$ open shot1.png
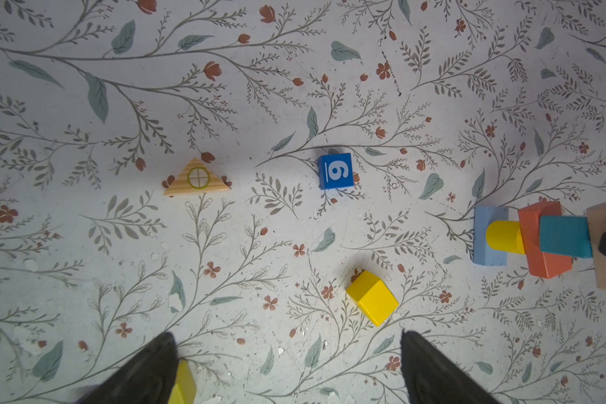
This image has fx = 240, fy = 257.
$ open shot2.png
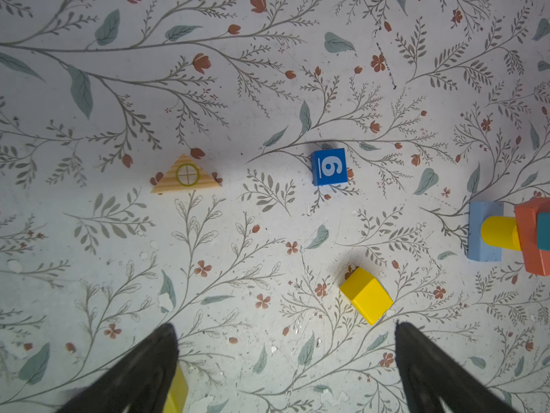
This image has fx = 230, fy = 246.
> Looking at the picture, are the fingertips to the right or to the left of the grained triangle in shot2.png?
right
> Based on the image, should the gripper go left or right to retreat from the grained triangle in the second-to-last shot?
right
